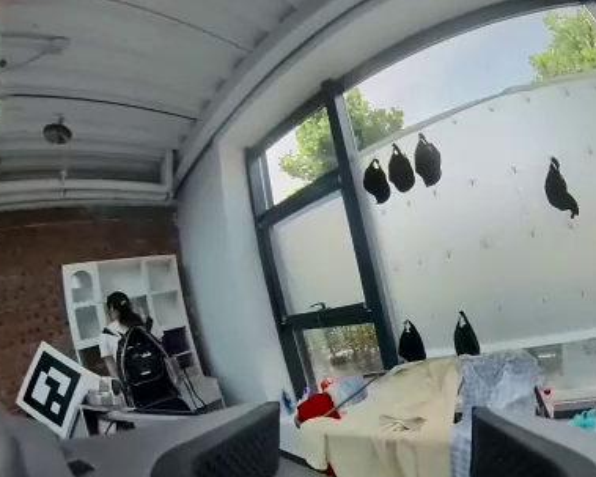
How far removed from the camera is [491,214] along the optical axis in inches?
34.02

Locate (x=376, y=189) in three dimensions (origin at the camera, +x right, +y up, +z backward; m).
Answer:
(0.422, 0.285, -1.296)

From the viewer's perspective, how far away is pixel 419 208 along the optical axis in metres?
1.136

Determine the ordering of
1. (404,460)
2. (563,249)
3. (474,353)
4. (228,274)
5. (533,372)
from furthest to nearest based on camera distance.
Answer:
1. (228,274)
2. (474,353)
3. (563,249)
4. (533,372)
5. (404,460)

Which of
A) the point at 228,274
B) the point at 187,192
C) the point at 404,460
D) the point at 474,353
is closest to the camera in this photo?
the point at 404,460

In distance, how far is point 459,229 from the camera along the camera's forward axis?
38.28 inches

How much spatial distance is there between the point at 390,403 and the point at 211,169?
2.128 m

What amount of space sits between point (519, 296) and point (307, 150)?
5.281ft

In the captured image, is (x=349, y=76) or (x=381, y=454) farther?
(x=349, y=76)

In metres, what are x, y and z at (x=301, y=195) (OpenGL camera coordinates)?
(0.017, 0.291, -1.695)

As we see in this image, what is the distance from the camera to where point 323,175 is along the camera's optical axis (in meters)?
1.557

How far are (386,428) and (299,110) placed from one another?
196.6 centimetres

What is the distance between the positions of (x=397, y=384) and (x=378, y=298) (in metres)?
0.562

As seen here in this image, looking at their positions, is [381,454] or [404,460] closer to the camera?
[404,460]

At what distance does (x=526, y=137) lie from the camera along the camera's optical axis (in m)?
0.757

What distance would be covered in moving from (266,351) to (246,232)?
923mm

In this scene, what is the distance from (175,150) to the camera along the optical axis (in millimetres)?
2439

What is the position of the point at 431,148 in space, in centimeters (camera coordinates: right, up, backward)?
(64.4, 49.3, -109.0)

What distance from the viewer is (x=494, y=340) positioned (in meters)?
0.789

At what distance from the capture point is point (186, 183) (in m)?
2.576

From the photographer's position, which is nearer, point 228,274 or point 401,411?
point 401,411

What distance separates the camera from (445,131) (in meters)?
1.045

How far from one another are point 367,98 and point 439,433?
1690 mm
